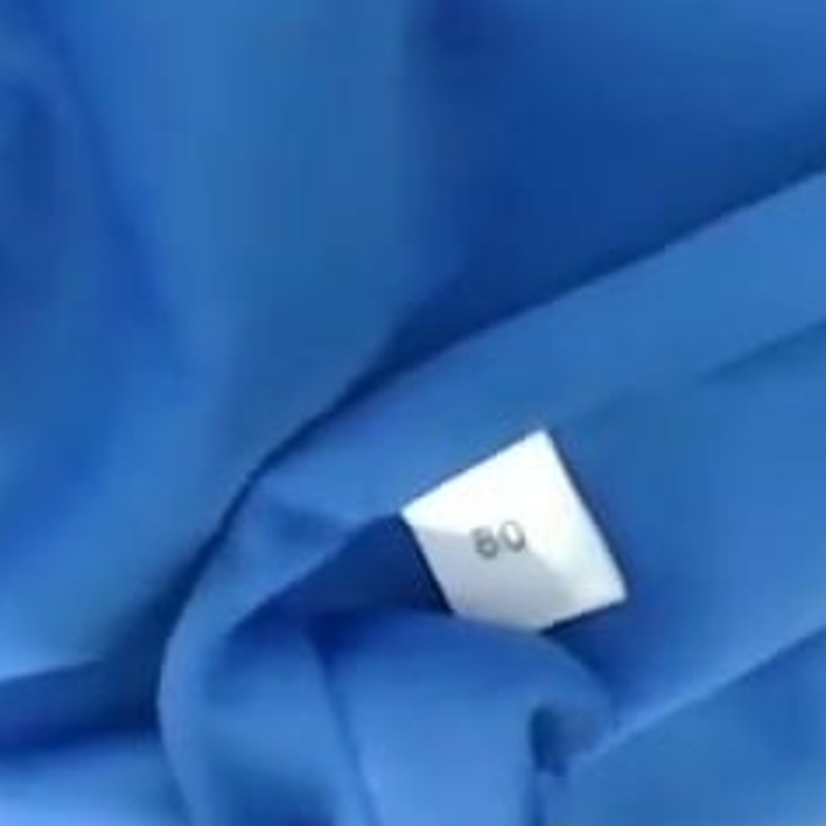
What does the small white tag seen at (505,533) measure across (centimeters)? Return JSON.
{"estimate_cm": 1.4}

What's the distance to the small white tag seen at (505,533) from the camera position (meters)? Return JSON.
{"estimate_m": 0.127}

